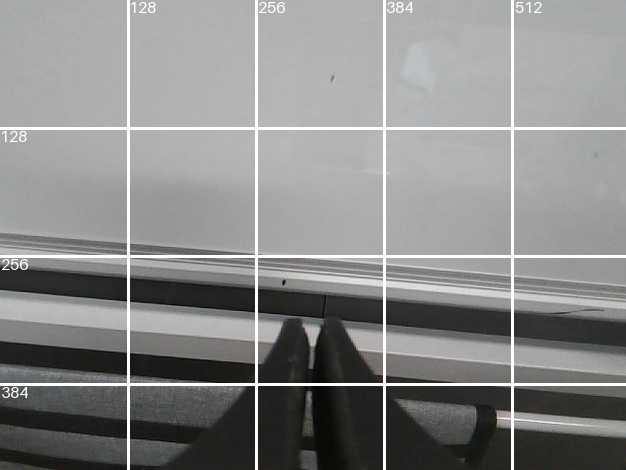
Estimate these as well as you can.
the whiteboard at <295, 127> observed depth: 22 cm.
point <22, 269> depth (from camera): 29 cm.
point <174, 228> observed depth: 26 cm.
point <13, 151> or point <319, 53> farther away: Point <13, 151>.
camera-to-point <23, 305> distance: 28 cm.
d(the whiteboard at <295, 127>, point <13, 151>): 15 cm.
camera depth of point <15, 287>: 30 cm.
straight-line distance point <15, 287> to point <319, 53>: 23 cm.
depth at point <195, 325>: 29 cm.
